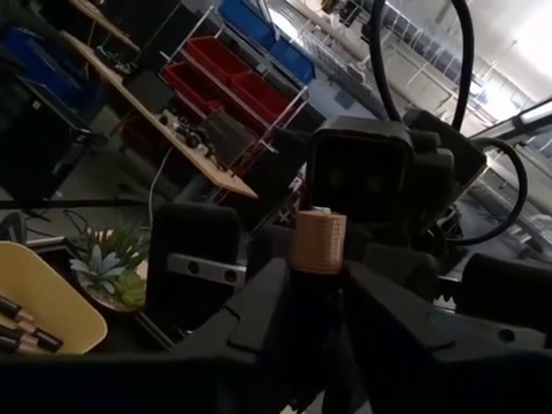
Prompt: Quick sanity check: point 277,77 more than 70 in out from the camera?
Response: Yes.

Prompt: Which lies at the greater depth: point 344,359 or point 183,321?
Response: That would be point 183,321.

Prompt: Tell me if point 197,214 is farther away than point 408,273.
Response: Yes.

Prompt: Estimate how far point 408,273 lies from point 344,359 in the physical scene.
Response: That's roughly 2.1 in.

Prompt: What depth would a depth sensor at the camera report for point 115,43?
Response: 131.2 in.

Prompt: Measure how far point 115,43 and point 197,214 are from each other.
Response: My estimate is 147.3 in.

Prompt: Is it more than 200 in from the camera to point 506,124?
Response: No.

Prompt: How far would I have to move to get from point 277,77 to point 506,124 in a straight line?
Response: I'd say 78.7 in.

